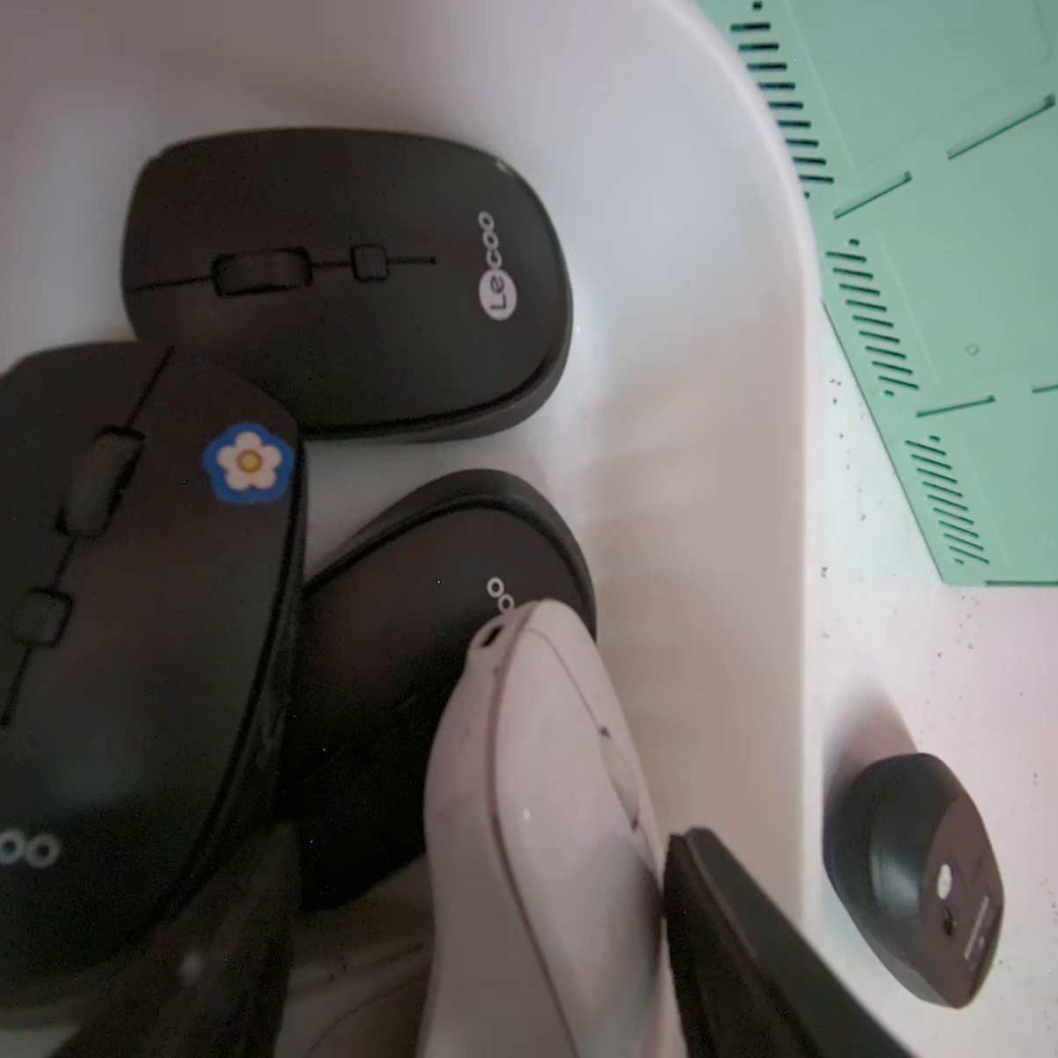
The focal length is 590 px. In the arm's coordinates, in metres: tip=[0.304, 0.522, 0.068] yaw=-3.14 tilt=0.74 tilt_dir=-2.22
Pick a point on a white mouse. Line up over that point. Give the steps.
White mouse: pixel (546, 825)
Spot straight below the gripper: (496, 866)
Error right in the picture ≈ -0.003 m
Error up in the picture ≈ 0.012 m
Picture right, in the arm's axes = (cos(yaw), sin(yaw)) = (cos(-3.14), sin(-3.14)) = (-1.000, -0.002)
Picture up, in the arm's axes = (-sin(yaw), cos(yaw)) = (0.002, -1.000)
Move = error right × picture right + error up × picture up = -0.003 × (-1.000, -0.002) + 0.012 × (0.002, -1.000) = (0.003, -0.012) m
Goal = tip + move = (0.304, 0.522) + (0.003, -0.012) = (0.307, 0.510) m
Length of the move = √(0.003² + (-0.012)²) = 0.012 m
Already lined up (within 0.02 m)? 0.012 < 0.02, so yes
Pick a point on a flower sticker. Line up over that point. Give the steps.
Flower sticker: pixel (250, 465)
Spot straight below the gripper: (496, 866)
Error right in the picture ≈ -0.039 m
Error up in the picture ≈ 0.058 m
Picture right, in the arm's axes = (cos(yaw), sin(yaw)) = (cos(-3.14), sin(-3.14)) = (-1.000, -0.002)
Picture up, in the arm's axes = (-sin(yaw), cos(yaw)) = (0.002, -1.000)
Move = error right × picture right + error up × picture up = -0.039 × (-1.000, -0.002) + 0.058 × (0.002, -1.000) = (0.039, -0.058) m
Goal = tip + move = (0.304, 0.522) + (0.039, -0.058) = (0.343, 0.464) m
Length of the move = √(0.039² + (-0.058)²) = 0.070 m
Already lined up (within 0.02 m)? 0.070 ≥ 0.02, so no
